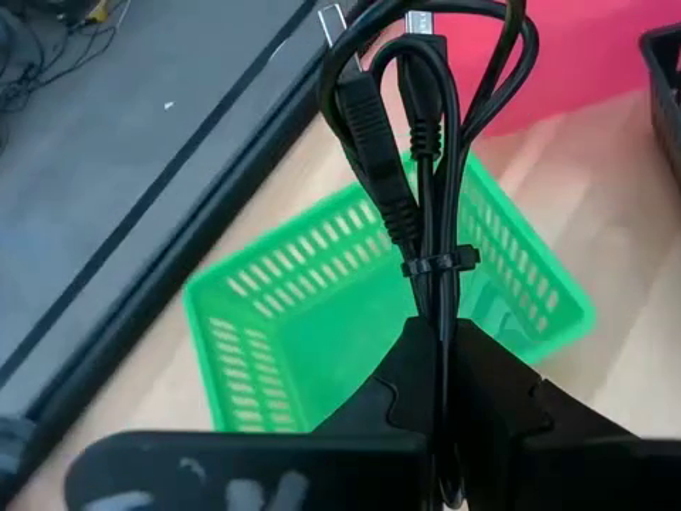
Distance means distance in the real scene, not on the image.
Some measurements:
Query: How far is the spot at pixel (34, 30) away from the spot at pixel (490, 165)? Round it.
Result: distance from the spot at pixel (34, 30) to the spot at pixel (490, 165) is roughly 255 centimeters
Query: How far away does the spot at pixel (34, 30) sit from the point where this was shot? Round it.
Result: Along the camera's viewing axis, the spot at pixel (34, 30) is 216 centimeters out.
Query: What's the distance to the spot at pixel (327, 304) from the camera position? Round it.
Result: Along the camera's viewing axis, the spot at pixel (327, 304) is 26 centimeters out.
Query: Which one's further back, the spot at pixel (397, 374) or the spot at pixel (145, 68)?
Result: Of the pair the spot at pixel (397, 374) and the spot at pixel (145, 68), the one farther out is the spot at pixel (145, 68).
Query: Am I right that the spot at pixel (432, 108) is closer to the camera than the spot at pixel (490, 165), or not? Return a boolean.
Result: True
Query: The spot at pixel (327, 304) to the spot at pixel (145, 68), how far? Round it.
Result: The Euclidean distance from the spot at pixel (327, 304) to the spot at pixel (145, 68) measures 200 centimeters.
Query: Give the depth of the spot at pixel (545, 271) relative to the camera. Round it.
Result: From the lens, the spot at pixel (545, 271) is about 17 centimeters away.
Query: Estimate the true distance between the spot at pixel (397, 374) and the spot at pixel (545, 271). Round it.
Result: The straight-line distance between the spot at pixel (397, 374) and the spot at pixel (545, 271) is 12 centimeters.
